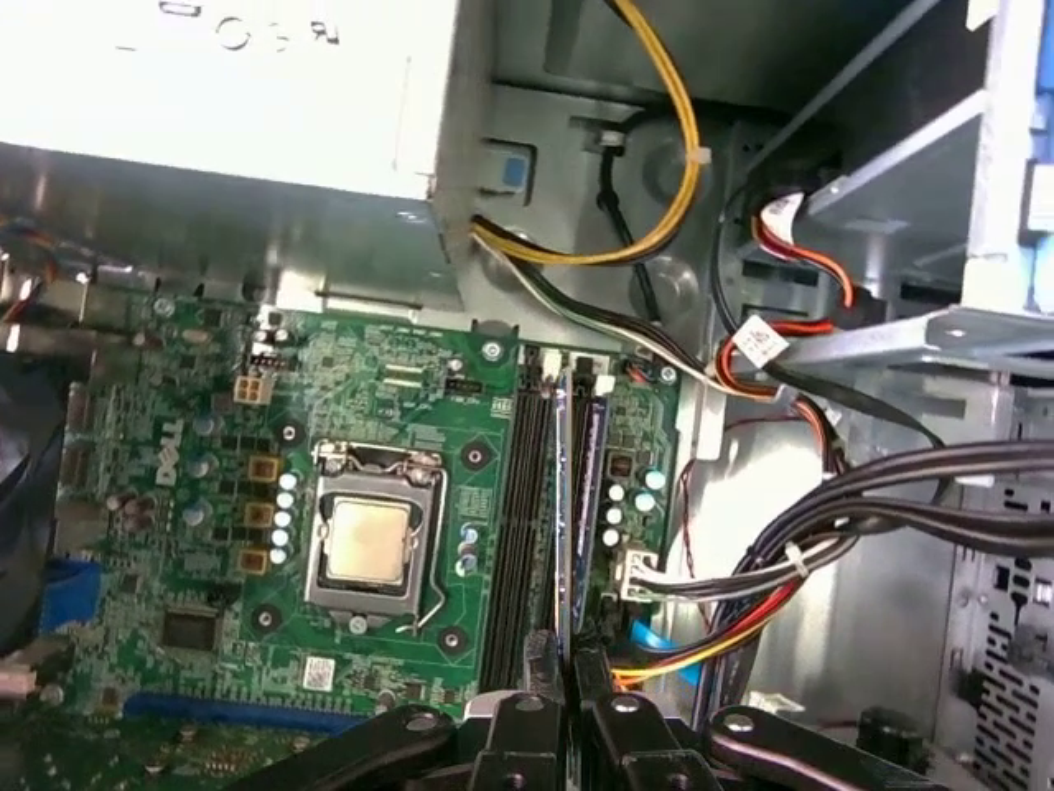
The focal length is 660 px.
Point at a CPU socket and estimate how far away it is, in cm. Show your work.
Location: (379, 495)
Edge pixels: (363, 613), (383, 447)
Size in the image = sqrt((383 - 363)^2 + (613 - 447)^2) = 167 px
Actual size ≈ 6.6 cm
Depth = focal length * actual size / size in the image = 660 * 6.6 / 167 = 26.1 cm
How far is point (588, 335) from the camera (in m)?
0.274
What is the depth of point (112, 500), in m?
0.255
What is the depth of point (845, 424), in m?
0.242
